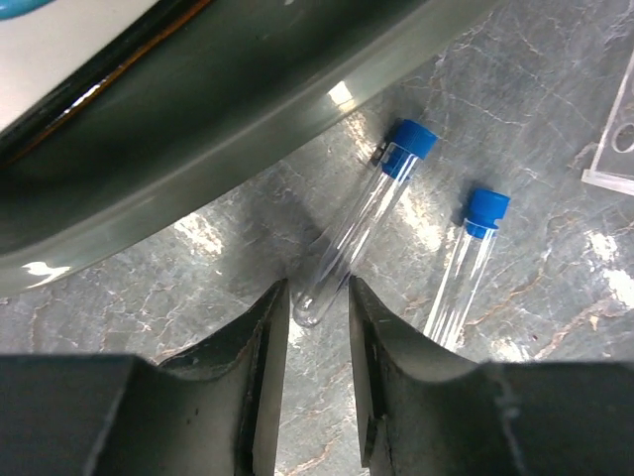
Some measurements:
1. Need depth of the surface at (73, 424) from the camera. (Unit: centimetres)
It's roughly 3.1 cm from the lens.
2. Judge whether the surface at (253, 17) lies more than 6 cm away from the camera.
yes
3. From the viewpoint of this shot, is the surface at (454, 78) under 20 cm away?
yes
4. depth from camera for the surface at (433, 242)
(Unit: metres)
Looks like 0.152 m.
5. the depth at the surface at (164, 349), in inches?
The depth is 6.1 in.
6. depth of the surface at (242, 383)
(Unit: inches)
Somewhere near 2.4 in.
